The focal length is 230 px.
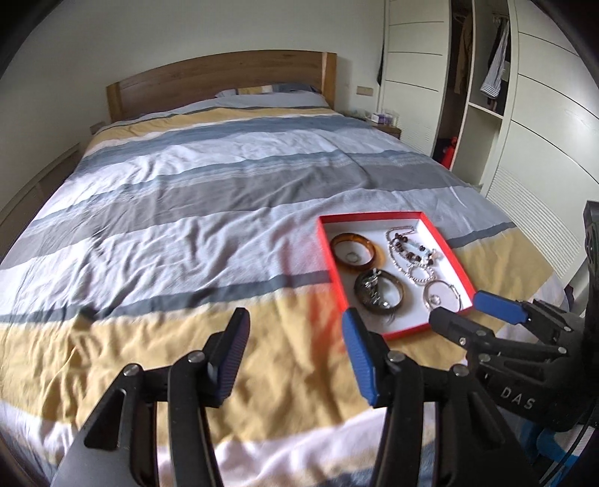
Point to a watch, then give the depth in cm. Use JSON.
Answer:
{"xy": [399, 290], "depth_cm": 30.3}

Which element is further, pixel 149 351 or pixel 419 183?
pixel 419 183

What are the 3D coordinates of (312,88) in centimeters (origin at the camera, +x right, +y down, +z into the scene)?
(12.4, -127.6, 146.5)

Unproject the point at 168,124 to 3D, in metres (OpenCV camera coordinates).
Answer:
(-0.759, -0.754, 1.053)

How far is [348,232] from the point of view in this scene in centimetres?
38.4

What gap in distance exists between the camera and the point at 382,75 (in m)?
1.54

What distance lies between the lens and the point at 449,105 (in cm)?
109.7

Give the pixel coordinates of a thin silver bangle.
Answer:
[429,290]

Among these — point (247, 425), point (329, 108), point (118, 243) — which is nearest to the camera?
point (247, 425)

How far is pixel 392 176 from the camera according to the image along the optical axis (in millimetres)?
560

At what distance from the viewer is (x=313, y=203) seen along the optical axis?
1.458 ft

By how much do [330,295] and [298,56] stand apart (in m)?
1.86

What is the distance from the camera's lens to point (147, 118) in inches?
42.25

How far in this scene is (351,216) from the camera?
0.36 meters

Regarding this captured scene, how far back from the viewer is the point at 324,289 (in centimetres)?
30.4

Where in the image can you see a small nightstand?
[386,127]

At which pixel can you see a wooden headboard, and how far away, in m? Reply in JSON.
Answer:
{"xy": [217, 75], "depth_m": 1.253}

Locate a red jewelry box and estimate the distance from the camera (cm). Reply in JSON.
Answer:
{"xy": [330, 268], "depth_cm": 30.8}

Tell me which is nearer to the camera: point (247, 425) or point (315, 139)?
point (247, 425)

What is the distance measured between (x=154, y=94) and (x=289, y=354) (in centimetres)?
193.2

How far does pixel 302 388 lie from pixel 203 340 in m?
0.12

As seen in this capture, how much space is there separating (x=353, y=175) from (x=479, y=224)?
0.34 m

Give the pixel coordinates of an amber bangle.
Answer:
[354,236]
